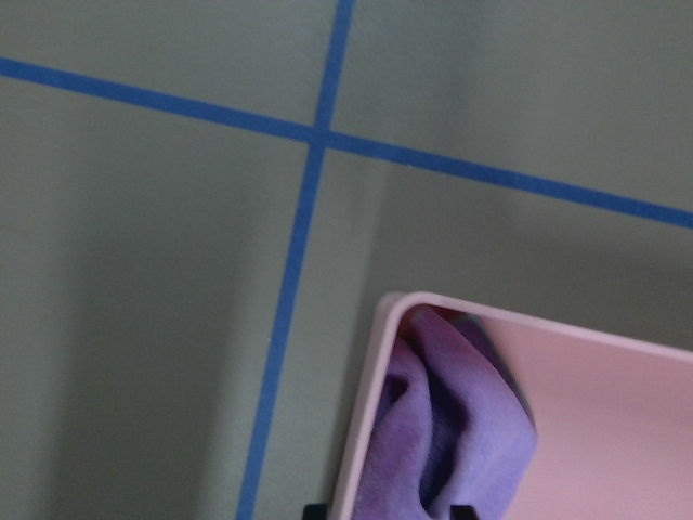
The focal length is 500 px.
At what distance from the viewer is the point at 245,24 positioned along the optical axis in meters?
0.29

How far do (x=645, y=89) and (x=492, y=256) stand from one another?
5.53 inches

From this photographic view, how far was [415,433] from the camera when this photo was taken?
0.750 feet

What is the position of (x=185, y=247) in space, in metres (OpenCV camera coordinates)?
(-0.095, -0.006, 0.292)

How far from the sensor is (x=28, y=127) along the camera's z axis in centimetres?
28.4

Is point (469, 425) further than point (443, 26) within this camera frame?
No

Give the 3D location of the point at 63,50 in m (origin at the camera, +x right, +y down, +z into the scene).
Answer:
(-0.162, -0.118, 0.283)

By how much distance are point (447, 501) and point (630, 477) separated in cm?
16.7

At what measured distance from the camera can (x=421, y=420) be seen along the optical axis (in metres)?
0.23

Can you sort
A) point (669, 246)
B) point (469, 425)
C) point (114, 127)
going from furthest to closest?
point (669, 246), point (114, 127), point (469, 425)

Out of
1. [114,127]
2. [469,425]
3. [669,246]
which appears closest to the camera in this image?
[469,425]

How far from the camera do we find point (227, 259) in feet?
0.97

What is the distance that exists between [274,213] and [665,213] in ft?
0.79

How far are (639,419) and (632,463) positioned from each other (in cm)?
2.8

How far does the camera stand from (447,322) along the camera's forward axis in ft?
0.97

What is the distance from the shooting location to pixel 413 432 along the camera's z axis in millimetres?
229

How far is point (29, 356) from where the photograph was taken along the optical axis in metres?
0.29

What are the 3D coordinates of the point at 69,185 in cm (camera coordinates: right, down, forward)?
(-15.9, -4.2, 28.7)

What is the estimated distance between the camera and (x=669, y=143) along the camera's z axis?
310 mm

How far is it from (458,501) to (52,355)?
0.24m

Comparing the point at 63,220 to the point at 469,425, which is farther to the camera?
the point at 63,220

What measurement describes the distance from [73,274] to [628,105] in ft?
1.14
